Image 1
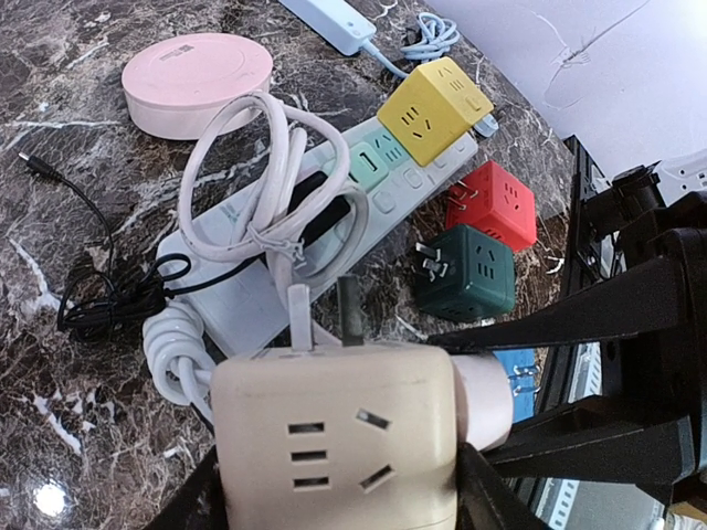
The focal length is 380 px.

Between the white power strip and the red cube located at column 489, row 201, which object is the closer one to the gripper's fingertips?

white power strip

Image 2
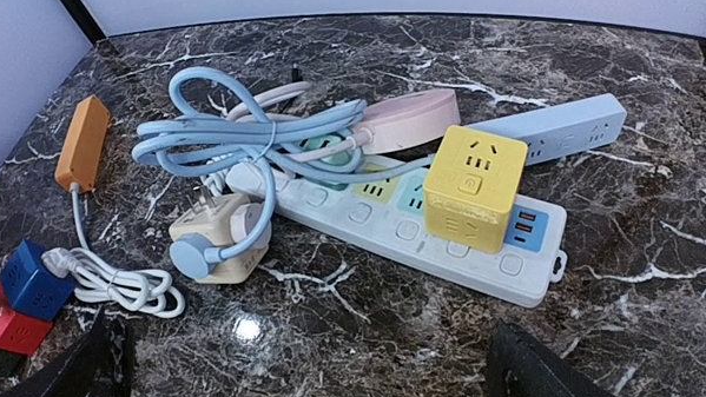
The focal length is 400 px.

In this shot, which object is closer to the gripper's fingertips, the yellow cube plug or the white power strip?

yellow cube plug

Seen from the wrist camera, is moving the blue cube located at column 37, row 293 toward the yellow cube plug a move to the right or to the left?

right

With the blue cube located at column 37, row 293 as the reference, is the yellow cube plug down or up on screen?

up

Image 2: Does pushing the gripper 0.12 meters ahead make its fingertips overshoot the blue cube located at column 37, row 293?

No

